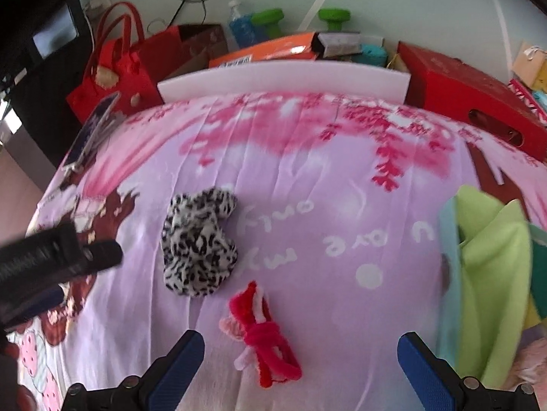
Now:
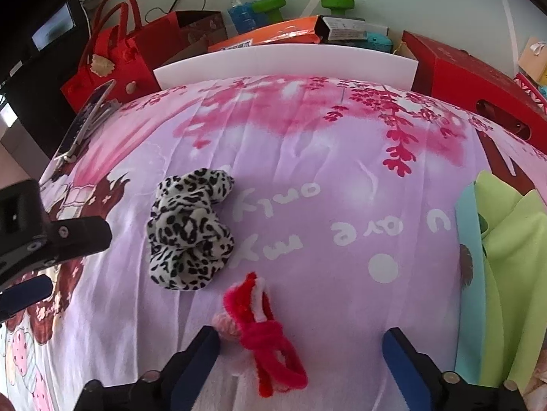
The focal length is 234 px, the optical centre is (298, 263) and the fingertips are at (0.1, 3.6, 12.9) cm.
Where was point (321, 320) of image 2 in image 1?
[313, 321]
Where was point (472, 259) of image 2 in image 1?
[450, 267]
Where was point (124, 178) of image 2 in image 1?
[134, 192]
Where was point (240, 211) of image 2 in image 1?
[243, 226]
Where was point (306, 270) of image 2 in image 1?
[301, 278]
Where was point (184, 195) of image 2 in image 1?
[194, 214]
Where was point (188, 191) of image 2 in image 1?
[198, 209]
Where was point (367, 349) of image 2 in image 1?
[354, 347]
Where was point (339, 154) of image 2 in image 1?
[332, 172]
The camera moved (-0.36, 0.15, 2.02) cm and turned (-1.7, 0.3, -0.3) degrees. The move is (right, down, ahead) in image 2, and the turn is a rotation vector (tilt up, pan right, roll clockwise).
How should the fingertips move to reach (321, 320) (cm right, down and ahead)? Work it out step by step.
Same point in image 1: (313, 321)
Lens distortion: too large to triangulate
Depth by eye ≈ 12.1 cm
Right of the camera = (x - centre x) * depth / focal length = (321 - 298) * 12.1 / 234 = 1.2 cm
Down from the camera = (y - centre y) * depth / focal length = (320 - 263) * 12.1 / 234 = 2.9 cm
Offset = (right, down, depth) - fingertips = (1.2, 2.9, 12.1) - (0.1, 3.6, 12.9) = (1.1, -0.7, -0.8) cm
If I closed now, would that point be between the fingertips? yes
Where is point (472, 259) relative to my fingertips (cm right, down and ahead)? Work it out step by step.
Same point in image 1: (450, 267)
Lens distortion: too large to triangulate
Depth by eye ≈ 11.1 cm
Right of the camera ≈ 10.3 cm
Down from the camera ≈ -0.2 cm
Offset = (right, down, depth) - fingertips = (10.3, -0.2, 11.1) - (0.1, 3.6, 12.9) = (10.2, -3.8, -1.8) cm
If I closed now, would that point be between the fingertips? no
